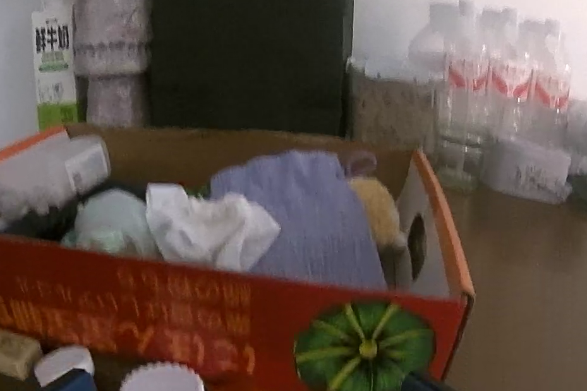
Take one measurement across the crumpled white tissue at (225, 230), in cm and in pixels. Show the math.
Physical size: about 7.4 cm
Opposite edges: (146, 220), (276, 238)
Size in the image = sqrt((276 - 146)^2 + (238 - 220)^2) = 131 px
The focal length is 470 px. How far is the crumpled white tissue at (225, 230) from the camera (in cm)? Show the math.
Distance from the camera = focal length * physical size / size in the image = 470 * 7.4 / 131 = 26.5 cm
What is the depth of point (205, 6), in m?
0.536
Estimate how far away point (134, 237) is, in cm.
25.3
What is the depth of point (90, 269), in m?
0.202
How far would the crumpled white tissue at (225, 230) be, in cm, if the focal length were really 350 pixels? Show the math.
Distance from the camera = focal length * physical size / size in the image = 350 * 7.4 / 131 = 19.8 cm
